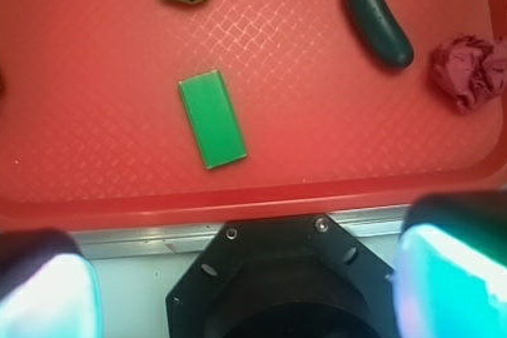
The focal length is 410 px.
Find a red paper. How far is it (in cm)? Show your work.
Pixel: (471, 69)
Opposite edges: (470, 111), (474, 36)
Size in pixels = √((474 − 470)² + (111 − 36)²) = 75 px
Actual size ≈ 5.2 cm
Distance = focal length × actual size / size in pixels = 410 × 5.2 / 75 = 28.4 cm
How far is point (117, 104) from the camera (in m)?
0.296
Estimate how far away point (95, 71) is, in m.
0.298
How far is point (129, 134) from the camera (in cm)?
29.5
